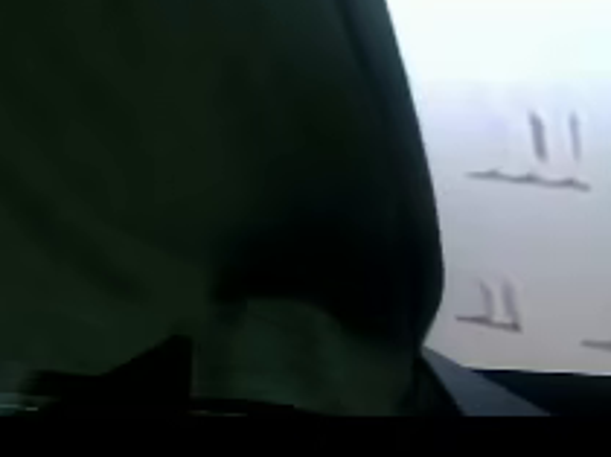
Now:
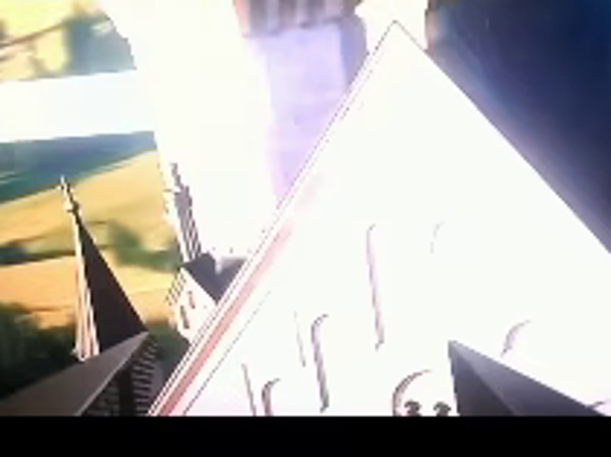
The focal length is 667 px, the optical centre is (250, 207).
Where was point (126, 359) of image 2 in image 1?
on the gripper
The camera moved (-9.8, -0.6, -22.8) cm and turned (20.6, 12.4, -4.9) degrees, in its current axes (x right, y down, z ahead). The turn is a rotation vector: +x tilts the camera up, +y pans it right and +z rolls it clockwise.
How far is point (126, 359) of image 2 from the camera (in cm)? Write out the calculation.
Match in image 1: it moves with the camera, so can't triangulate
Depth ≈ 13.8 cm
